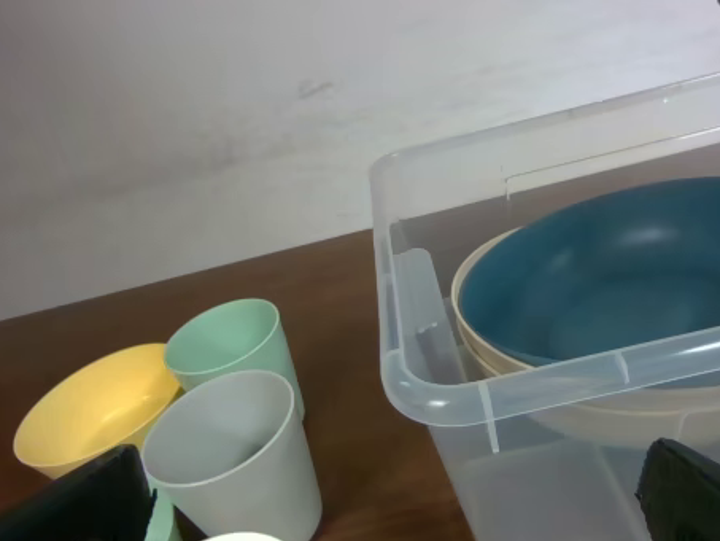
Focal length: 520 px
Would lining up on the green cup mean heading right? No
Would lining up on the container @ [545, 478] mean heading right? Yes
Would lining up on the blue bowl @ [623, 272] mean heading right? Yes
image from the wrist: is it up or down to get on the container @ [545, 478] down
How much more must the gripper move forward for its fingers to be level with the green cup in inches? 9.4
